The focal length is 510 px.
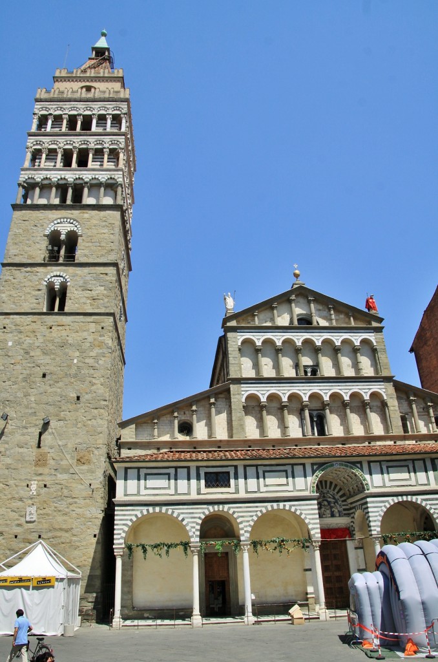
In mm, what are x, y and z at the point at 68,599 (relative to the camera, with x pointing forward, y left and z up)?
(17484, 5187, -9269)

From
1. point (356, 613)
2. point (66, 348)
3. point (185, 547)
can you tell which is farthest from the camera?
point (66, 348)

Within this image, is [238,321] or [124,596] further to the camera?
[238,321]

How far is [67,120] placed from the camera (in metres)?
30.7

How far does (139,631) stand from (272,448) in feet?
29.9

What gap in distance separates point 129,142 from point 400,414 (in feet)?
76.3

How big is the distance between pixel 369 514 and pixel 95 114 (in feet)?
88.5

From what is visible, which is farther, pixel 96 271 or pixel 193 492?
pixel 96 271

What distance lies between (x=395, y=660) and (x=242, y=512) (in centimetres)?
958

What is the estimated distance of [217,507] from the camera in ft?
66.0

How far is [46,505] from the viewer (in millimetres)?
20375

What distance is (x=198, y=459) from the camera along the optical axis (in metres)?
20.6

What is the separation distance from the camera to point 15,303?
80.4ft

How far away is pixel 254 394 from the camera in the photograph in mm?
24312

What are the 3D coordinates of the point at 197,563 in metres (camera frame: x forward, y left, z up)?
(19.44, 0.83, -8.92)

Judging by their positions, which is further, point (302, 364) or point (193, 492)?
point (302, 364)

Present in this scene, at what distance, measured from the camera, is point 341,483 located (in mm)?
22844

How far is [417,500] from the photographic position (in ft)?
68.2

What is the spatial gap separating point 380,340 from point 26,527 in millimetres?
18840

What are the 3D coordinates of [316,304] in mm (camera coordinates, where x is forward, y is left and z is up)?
(27312, -5279, 1411)

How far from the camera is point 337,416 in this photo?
2475 cm

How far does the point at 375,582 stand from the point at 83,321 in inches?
661

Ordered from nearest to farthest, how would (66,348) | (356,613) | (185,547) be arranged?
1. (356,613)
2. (185,547)
3. (66,348)
